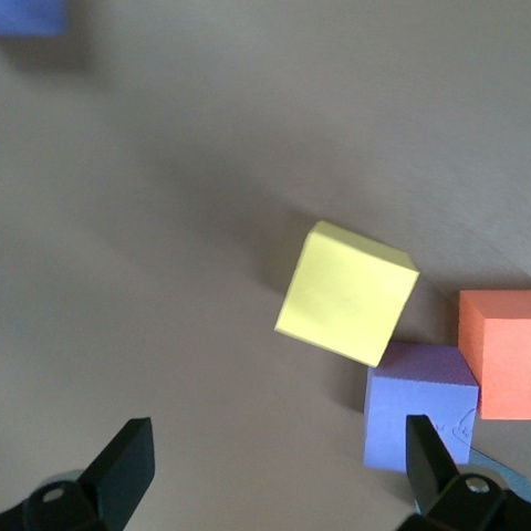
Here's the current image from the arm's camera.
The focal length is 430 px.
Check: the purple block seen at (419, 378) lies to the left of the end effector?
No.

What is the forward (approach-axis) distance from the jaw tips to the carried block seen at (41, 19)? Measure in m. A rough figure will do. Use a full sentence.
The approach-axis offset between the TCP and the carried block seen at (41, 19) is 0.13 m.

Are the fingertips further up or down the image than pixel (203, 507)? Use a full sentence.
The fingertips are further up in the image.

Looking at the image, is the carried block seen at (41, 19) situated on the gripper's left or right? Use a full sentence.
To line up with the carried block seen at (41, 19), the gripper must shift left.

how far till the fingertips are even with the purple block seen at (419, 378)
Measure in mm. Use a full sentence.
The forward offset of the purple block seen at (419, 378) from the gripper's fingertips along the tool axis is 79 mm.

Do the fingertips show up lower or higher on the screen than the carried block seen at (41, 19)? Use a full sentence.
The fingertips are lower in the photo.

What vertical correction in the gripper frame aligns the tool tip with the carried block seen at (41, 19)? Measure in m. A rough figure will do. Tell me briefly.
Move the gripper 0.20 m up.

